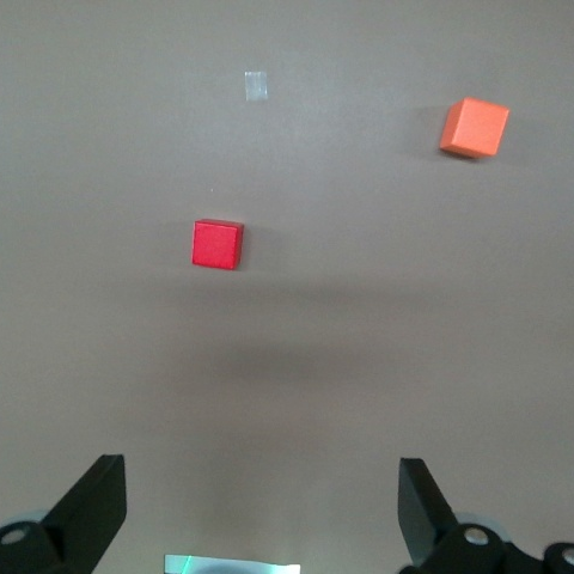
the orange cube located at [474, 128] from gripper fingertips (meters): 0.446
the red block located at [215, 250] from gripper fingertips (meters): 0.378
